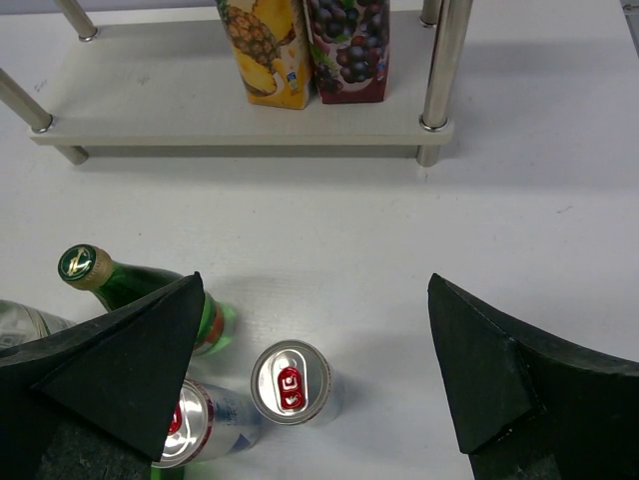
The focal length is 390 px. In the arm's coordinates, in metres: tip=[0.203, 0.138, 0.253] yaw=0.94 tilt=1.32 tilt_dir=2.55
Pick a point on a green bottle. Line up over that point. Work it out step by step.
Green bottle: at (85, 265)
Going straight down, the gripper lands at: (359, 370)
Error right in the picture ≈ -0.155 m
Error up in the picture ≈ 0.039 m
Picture right, in the arm's axes = (cos(yaw), sin(yaw)) = (cos(0.94), sin(0.94)) = (0.590, 0.808)
Picture up, in the arm's axes = (-sin(yaw), cos(yaw)) = (-0.808, 0.590)
Move = error right · picture right + error up · picture up = -0.155 · (0.590, 0.808) + 0.039 · (-0.808, 0.590) = (-0.123, -0.102) m
Goal = tip + move = (0.203, 0.138) + (-0.123, -0.102) = (0.080, 0.036) m
Distance to move = √((-0.123)² + (-0.102)²) = 0.160 m
Lined up to begin with (within 0.02 m)? 0.160 ≥ 0.02, so no
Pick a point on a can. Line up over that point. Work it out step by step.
Can: at (296, 385)
Going straight down, the gripper lands at: (359, 370)
Error right in the picture ≈ -0.031 m
Error up in the picture ≈ -0.025 m
Picture right, in the arm's axes = (cos(yaw), sin(yaw)) = (cos(0.94), sin(0.94)) = (0.590, 0.808)
Picture up, in the arm's axes = (-sin(yaw), cos(yaw)) = (-0.808, 0.590)
Move = error right · picture right + error up · picture up = -0.031 · (0.590, 0.808) + (-0.025) · (-0.808, 0.590) = (0.002, -0.040) m
Goal = tip + move = (0.203, 0.138) + (0.002, -0.040) = (0.205, 0.098) m
Distance to move = √(0.002² + (-0.040)²) = 0.040 m
Lined up to begin with (within 0.02 m)? 0.040 ≥ 0.02, so no
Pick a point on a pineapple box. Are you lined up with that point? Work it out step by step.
Pineapple box: at (265, 29)
Going straight down, the gripper lands at: (359, 370)
Error right in the picture ≈ -0.066 m
Error up in the picture ≈ 0.268 m
Picture right, in the arm's axes = (cos(yaw), sin(yaw)) = (cos(0.94), sin(0.94)) = (0.590, 0.808)
Picture up, in the arm's axes = (-sin(yaw), cos(yaw)) = (-0.808, 0.590)
Move = error right · picture right + error up · picture up = -0.066 · (0.590, 0.808) + 0.268 · (-0.808, 0.590) = (-0.255, 0.105) m
Goal = tip + move = (0.203, 0.138) + (-0.255, 0.105) = (-0.052, 0.243) m
Distance to move = √((-0.255)² + 0.105²) = 0.276 m
Lined up (within 0.02 m)? 0.276 ≥ 0.02, so no
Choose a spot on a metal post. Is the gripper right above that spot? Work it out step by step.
Metal post: at (442, 50)
Going straight down, the gripper lands at: (359, 370)
Error right in the picture ≈ 0.086 m
Error up in the picture ≈ 0.234 m
Picture right, in the arm's axes = (cos(yaw), sin(yaw)) = (cos(0.94), sin(0.94)) = (0.590, 0.808)
Picture up, in the arm's axes = (-sin(yaw), cos(yaw)) = (-0.808, 0.590)
Move = error right · picture right + error up · picture up = 0.086 · (0.590, 0.808) + 0.234 · (-0.808, 0.590) = (-0.138, 0.208) m
Goal = tip + move = (0.203, 0.138) + (-0.138, 0.208) = (0.065, 0.346) m
Distance to move = √((-0.138)² + 0.208²) = 0.250 m
Lined up (within 0.02 m)? 0.250 ≥ 0.02, so no
